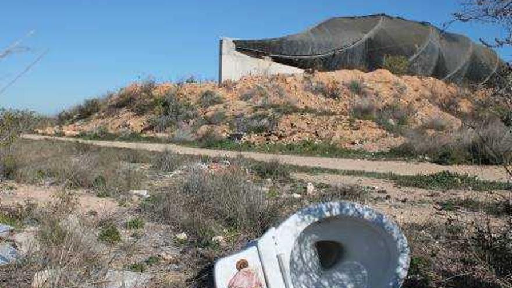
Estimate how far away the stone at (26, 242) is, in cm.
579.3
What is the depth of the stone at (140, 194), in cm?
885.2
